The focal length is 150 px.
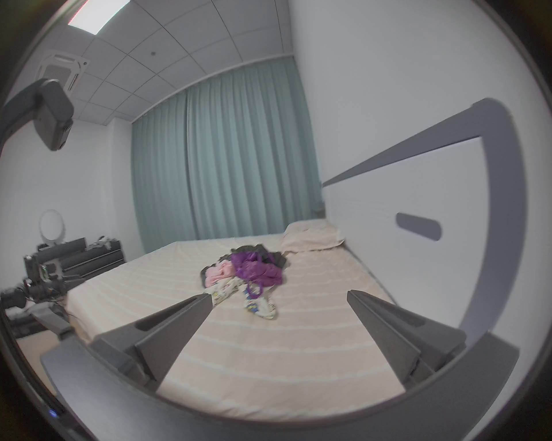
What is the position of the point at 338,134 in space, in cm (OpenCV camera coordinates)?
(36.3, -49.2, 73.6)

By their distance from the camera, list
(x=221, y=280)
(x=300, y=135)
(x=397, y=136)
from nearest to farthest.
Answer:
(x=397, y=136), (x=221, y=280), (x=300, y=135)

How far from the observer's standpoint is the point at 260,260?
678 millimetres

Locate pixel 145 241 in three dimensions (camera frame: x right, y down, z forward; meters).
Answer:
(-2.533, 0.410, 2.311)

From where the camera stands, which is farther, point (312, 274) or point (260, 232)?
point (260, 232)

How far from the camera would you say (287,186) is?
1.825 m

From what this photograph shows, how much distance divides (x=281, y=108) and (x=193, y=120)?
132.8cm

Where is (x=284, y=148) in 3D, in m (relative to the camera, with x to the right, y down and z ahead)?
(0.118, -0.908, 1.742)

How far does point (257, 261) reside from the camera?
660 mm

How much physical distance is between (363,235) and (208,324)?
0.694m

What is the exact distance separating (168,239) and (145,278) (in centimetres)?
170.8

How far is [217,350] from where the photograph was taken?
11.99 inches

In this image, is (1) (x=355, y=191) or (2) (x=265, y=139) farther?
(2) (x=265, y=139)

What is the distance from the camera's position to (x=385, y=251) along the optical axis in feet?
1.347

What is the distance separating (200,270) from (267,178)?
132.5 cm

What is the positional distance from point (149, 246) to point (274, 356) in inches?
123.11

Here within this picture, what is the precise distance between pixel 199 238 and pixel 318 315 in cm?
209.5

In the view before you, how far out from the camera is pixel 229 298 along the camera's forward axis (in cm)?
55.5

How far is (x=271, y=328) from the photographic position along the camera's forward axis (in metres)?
0.381

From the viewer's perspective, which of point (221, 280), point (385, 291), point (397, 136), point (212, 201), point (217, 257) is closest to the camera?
point (397, 136)

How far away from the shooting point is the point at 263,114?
5.537 ft

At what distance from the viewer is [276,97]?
163.0cm

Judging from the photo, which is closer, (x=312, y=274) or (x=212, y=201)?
(x=312, y=274)
